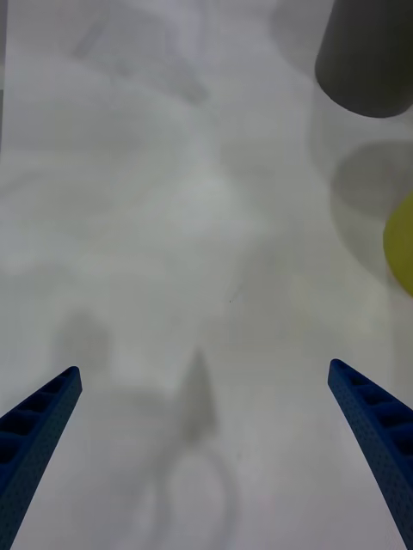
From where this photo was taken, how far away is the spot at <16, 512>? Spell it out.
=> nine centimetres
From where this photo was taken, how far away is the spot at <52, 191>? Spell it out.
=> thirty-seven centimetres
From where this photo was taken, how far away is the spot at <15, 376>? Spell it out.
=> thirty centimetres
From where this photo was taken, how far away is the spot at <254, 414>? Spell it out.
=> thirty-one centimetres
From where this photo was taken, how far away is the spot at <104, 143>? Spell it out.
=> forty-one centimetres
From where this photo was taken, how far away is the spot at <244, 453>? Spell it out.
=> thirty centimetres
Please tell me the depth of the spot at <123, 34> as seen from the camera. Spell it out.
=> fifty centimetres
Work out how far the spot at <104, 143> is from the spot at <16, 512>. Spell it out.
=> forty centimetres
